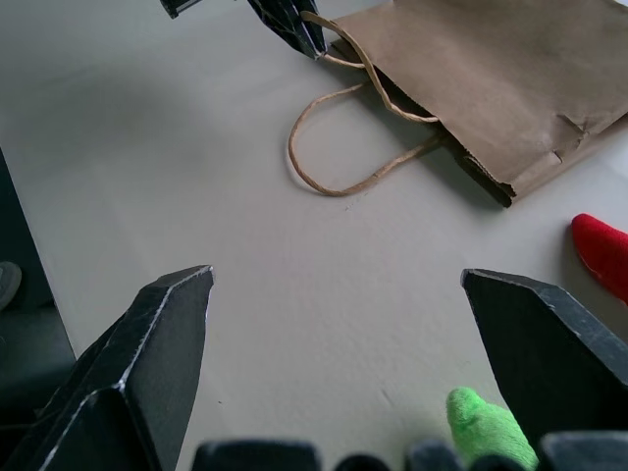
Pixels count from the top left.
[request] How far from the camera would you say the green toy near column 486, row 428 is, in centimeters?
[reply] 14.3 centimeters
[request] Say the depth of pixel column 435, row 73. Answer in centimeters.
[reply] 26.8 centimeters
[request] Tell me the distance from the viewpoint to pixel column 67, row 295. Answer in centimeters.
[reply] 20.1 centimeters
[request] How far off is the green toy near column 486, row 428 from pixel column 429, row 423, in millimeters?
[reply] 31 millimeters
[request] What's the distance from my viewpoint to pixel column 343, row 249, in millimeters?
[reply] 215 millimeters
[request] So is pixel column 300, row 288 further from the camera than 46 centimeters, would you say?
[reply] no
